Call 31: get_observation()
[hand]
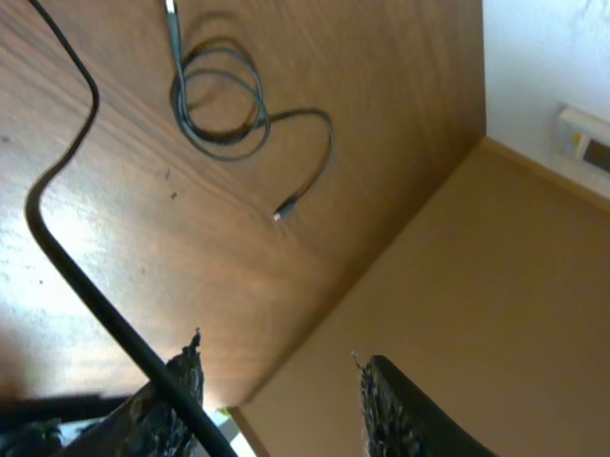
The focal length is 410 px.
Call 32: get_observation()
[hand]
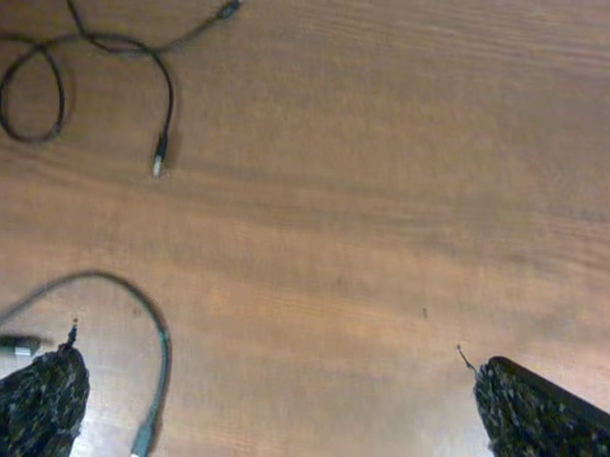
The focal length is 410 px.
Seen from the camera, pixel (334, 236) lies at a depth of thirty-three centimetres.
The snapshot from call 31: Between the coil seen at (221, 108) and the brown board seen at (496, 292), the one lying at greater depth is the brown board.
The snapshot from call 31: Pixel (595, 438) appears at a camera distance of sixty-six centimetres.
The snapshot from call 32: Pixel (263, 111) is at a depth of thirty-five centimetres.
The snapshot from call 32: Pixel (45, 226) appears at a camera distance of thirty-three centimetres.
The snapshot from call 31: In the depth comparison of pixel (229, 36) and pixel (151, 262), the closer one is pixel (229, 36).
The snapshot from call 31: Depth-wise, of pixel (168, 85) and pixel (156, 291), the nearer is pixel (168, 85).
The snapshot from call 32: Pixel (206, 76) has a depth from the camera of thirty-five centimetres.
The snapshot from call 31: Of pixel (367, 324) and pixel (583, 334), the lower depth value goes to pixel (583, 334).
